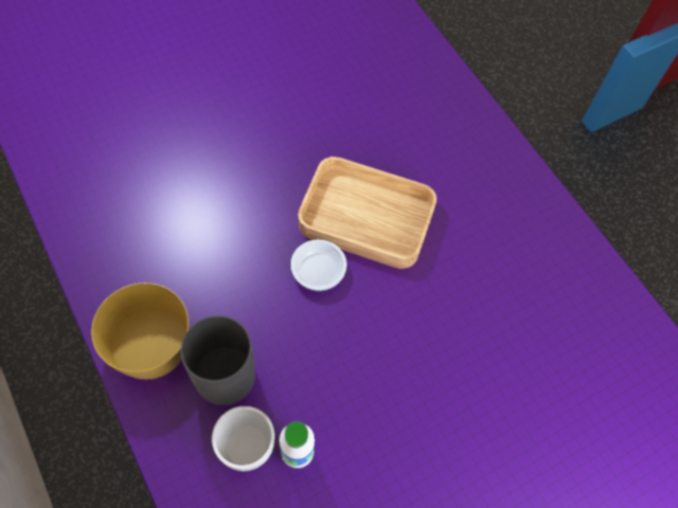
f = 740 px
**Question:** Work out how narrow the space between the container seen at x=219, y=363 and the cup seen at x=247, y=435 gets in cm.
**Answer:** Around 2 centimeters.

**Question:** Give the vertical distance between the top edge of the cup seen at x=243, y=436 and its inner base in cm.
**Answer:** Around 5 centimeters.

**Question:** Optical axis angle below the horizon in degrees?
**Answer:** Around 63 degrees.

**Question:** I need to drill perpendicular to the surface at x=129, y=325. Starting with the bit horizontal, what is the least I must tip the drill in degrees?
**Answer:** Around 89 degrees.

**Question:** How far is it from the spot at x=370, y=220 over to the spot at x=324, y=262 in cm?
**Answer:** Around 10 centimeters.

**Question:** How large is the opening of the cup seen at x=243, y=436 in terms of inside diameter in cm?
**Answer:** Around 7 centimeters.

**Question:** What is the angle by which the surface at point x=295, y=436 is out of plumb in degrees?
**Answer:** Around 90 degrees.

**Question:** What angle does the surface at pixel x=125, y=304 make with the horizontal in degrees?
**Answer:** Around 79 degrees.

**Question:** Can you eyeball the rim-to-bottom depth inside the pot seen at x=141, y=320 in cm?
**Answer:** Around 6 centimeters.

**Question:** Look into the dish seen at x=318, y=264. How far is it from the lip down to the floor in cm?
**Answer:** Around 2 centimeters.

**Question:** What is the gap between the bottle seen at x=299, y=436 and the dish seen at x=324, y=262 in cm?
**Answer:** Around 21 centimeters.

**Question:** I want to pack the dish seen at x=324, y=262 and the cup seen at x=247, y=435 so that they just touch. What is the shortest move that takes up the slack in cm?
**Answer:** Around 20 centimeters.

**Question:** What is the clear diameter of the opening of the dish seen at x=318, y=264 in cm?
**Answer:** Around 7 centimeters.

